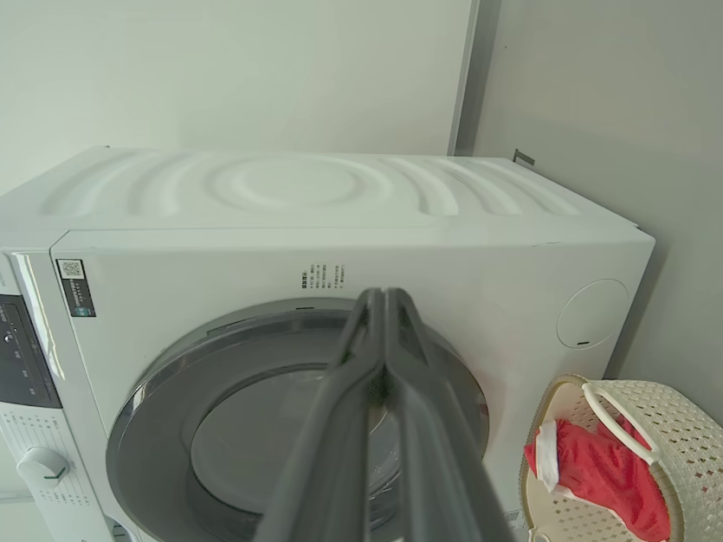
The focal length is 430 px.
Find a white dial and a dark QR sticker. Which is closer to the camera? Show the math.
White dial: at (41, 466), depth ~ 50.0 cm
Dark QR sticker: at (75, 287), depth ~ 41.6 cm
Compare the depths: 41.6 < 50.0
Closer to the camera: dark QR sticker
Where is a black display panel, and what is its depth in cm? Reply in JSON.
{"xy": [3, 347], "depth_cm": 43.8}
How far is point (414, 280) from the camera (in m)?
0.47
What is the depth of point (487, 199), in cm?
60.3
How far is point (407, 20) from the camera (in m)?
0.87
